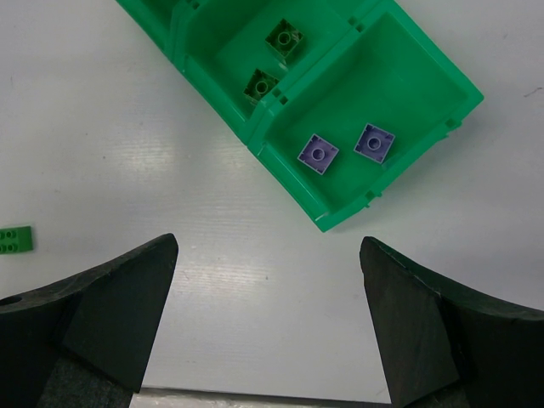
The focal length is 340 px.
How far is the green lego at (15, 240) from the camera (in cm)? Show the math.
Actual size ≈ 3.0 cm
Edges: (14, 228), (17, 253)
Size in pixels = √((17 - 14)² + (253 - 228)²) = 25 px
Distance from the camera = focal length × actual size / size in pixels = 340 × 3.0 / 25 = 40.8 cm
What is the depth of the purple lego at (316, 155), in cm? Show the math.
Actual size ≈ 3.1 cm
Edges: (309, 167), (326, 141)
Size in pixels = √((326 - 309)² + (167 - 141)²) = 31 px
Distance from the camera = focal length × actual size / size in pixels = 340 × 3.1 / 31 = 34.0 cm
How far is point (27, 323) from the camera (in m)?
0.06
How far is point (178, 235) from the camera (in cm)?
39.5
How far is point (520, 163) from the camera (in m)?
0.34
